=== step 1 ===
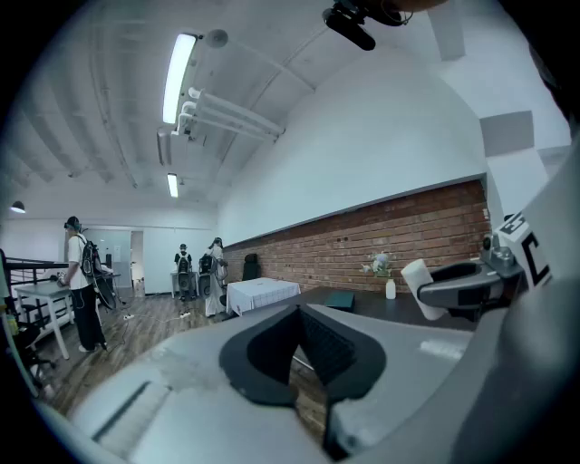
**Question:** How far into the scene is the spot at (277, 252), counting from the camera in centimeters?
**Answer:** 181.2 cm.

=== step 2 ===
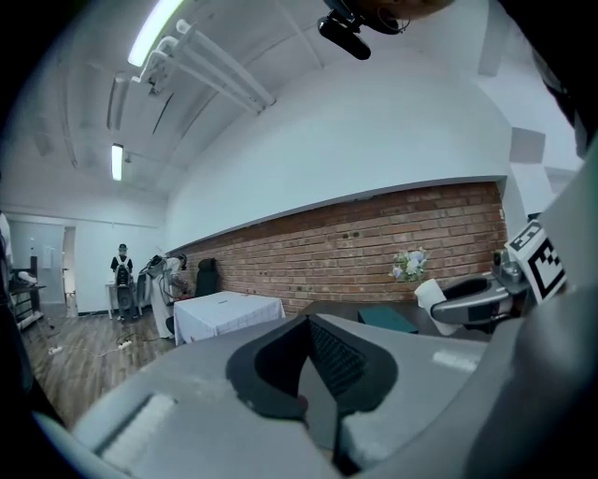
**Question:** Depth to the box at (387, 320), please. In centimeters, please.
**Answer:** 42.5 cm.

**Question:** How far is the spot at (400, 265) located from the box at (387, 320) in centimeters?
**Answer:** 42.5 cm.

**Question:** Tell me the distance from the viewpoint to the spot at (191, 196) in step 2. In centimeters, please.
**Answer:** 188.4 cm.

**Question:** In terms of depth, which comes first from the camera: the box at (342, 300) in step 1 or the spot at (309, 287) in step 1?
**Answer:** The box at (342, 300) in step 1.

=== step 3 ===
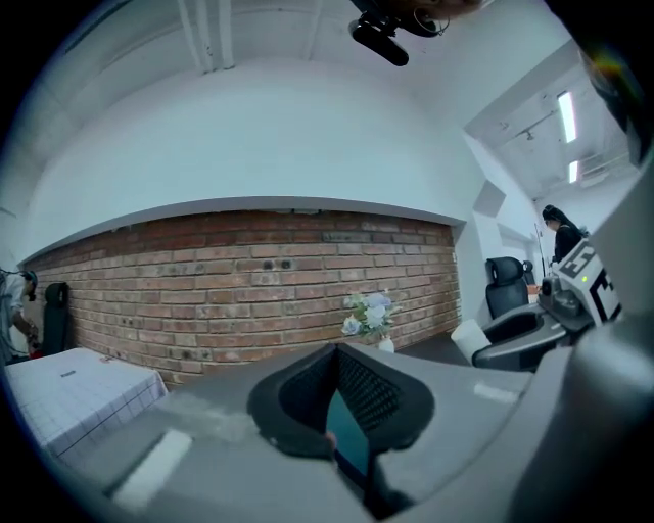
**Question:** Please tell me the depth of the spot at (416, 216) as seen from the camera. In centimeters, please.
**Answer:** 70.6 cm.

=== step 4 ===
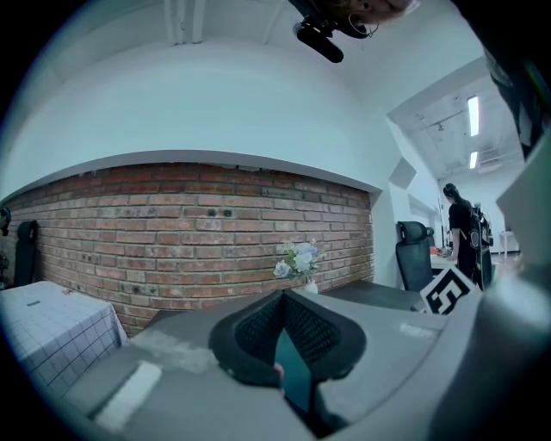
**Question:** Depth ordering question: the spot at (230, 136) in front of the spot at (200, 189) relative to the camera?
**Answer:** Yes.

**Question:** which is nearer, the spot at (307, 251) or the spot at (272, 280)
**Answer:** The spot at (307, 251).

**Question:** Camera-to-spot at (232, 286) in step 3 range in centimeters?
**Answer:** 52.7 cm.

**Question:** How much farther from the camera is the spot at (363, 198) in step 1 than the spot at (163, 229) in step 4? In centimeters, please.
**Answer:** 40.9 cm.

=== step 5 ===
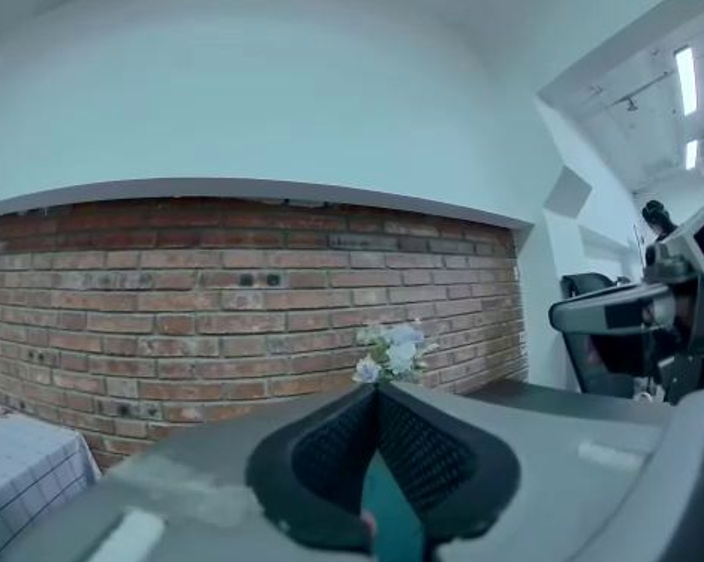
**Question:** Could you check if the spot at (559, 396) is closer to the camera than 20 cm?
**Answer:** No.

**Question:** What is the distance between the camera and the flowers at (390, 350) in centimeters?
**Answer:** 52.4 cm.

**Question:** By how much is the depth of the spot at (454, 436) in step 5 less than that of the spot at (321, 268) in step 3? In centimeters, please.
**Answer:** 56.5 cm.

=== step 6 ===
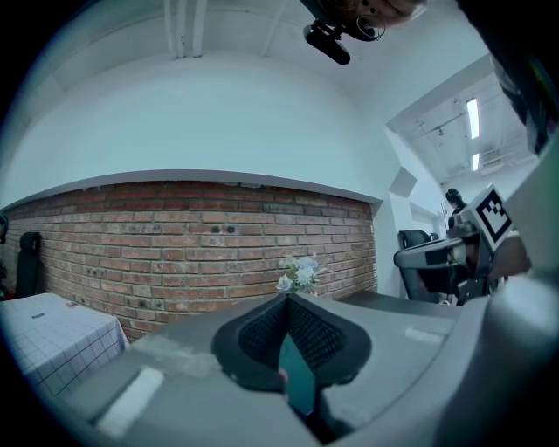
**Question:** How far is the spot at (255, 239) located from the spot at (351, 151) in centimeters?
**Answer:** 84.8 cm.

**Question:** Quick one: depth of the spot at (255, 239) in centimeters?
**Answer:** 61.5 cm.

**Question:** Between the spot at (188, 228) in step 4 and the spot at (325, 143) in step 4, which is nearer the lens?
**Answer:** The spot at (188, 228) in step 4.

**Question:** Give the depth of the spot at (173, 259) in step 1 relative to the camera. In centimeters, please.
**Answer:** 306.4 cm.

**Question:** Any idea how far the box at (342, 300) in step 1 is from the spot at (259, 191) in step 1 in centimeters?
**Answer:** 181.7 cm.

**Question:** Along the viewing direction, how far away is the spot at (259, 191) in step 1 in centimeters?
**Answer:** 198.8 cm.

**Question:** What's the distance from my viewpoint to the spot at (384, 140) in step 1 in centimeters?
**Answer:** 70.7 cm.

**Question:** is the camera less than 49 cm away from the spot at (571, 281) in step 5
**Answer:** No.

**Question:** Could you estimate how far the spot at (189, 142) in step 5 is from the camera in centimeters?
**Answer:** 42.7 cm.

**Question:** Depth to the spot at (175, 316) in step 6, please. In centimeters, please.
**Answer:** 41.9 cm.

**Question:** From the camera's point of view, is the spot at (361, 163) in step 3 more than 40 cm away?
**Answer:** Yes.

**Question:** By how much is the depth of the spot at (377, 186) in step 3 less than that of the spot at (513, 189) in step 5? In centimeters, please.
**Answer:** 17.4 cm.

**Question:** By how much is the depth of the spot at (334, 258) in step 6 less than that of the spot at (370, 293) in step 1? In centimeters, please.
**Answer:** 13.7 cm.

